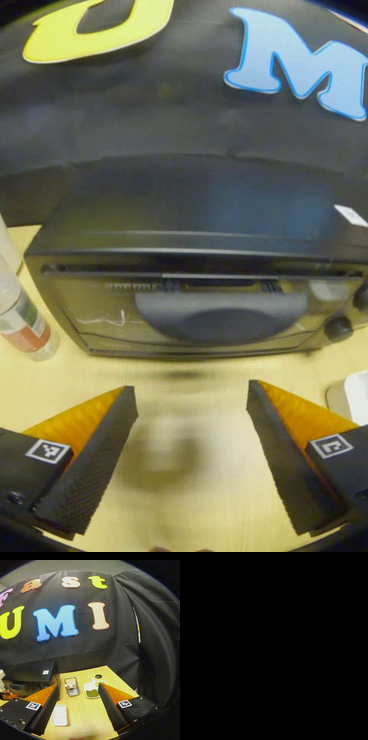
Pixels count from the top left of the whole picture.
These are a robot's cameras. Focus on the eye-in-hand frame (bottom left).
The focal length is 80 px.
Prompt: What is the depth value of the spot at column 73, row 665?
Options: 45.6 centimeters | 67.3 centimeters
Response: 67.3 centimeters

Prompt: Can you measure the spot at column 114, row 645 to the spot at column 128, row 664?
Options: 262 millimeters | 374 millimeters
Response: 262 millimeters

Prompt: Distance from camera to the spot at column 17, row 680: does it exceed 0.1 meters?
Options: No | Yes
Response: Yes

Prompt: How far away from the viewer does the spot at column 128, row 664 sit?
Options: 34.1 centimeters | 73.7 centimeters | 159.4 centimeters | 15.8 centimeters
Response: 73.7 centimeters

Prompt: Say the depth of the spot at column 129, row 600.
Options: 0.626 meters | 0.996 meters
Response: 0.626 meters

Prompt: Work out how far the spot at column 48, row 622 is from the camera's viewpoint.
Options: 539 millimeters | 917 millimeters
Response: 539 millimeters

